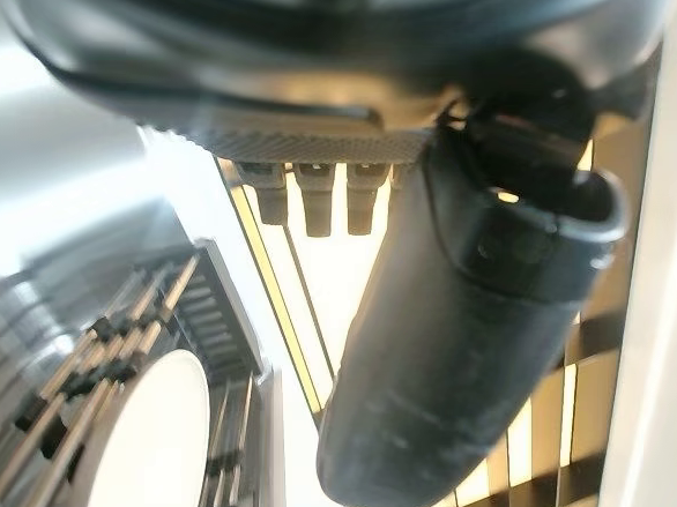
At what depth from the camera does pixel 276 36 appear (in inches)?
1.81

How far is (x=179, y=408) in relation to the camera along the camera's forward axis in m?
0.350

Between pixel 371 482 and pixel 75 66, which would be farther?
pixel 371 482

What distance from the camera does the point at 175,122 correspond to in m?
0.063

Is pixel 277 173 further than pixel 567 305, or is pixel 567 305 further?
pixel 277 173

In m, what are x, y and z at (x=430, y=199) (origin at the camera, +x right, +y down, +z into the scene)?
(0.014, -0.008, 0.053)

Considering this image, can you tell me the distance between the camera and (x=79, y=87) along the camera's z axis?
0.186 ft

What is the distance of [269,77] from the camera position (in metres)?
0.051

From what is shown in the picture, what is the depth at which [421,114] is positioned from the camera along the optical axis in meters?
0.055

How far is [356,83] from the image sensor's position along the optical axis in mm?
50

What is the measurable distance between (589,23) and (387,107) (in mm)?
27

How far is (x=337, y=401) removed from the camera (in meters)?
0.078

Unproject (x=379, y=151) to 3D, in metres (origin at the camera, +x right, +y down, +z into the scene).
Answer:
(0.008, -0.020, 0.071)

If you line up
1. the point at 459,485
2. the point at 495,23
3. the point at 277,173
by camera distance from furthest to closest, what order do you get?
1. the point at 277,173
2. the point at 459,485
3. the point at 495,23

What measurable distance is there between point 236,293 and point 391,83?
479 millimetres

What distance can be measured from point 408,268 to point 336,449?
0.051m

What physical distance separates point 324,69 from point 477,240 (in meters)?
0.032

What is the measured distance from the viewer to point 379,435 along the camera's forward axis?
0.070 metres

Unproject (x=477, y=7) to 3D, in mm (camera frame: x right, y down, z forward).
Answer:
(17, -30, 42)

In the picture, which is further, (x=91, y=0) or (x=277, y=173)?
(x=277, y=173)

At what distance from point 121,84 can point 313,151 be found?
33 millimetres

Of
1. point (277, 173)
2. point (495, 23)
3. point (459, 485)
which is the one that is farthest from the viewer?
point (277, 173)
